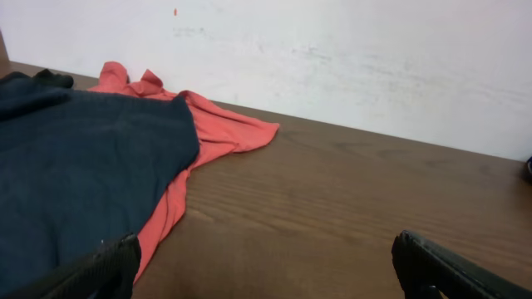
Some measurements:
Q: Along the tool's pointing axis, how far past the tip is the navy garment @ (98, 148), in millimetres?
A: 213 millimetres
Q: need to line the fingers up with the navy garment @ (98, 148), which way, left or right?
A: Left
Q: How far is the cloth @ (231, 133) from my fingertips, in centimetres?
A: 39.4 centimetres
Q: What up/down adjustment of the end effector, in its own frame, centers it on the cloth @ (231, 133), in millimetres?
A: Down: 112 millimetres
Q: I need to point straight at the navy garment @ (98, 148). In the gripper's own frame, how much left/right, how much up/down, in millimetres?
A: Left: 199 millimetres / down: 64 millimetres
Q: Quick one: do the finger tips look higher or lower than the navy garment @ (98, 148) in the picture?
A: Lower
